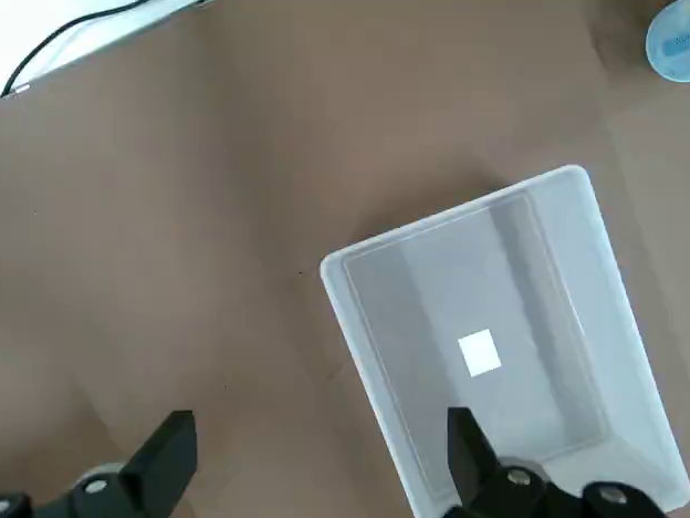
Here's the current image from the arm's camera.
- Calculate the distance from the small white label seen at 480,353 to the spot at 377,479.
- about 18.6 centimetres
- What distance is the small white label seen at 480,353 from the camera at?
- about 46.9 centimetres
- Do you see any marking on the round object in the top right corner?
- Yes, it has a small patch of darker blue marking on it.
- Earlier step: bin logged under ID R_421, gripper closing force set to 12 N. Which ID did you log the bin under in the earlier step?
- R_421
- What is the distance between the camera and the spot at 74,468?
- about 49.5 centimetres
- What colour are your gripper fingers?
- They are black.
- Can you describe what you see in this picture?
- A pale plastic bin with a small square inside sits on a brown surface, with dark gripper fingers at the bottom edge, a light blue round object in the top right corner and a cable over a bright area in the top left.
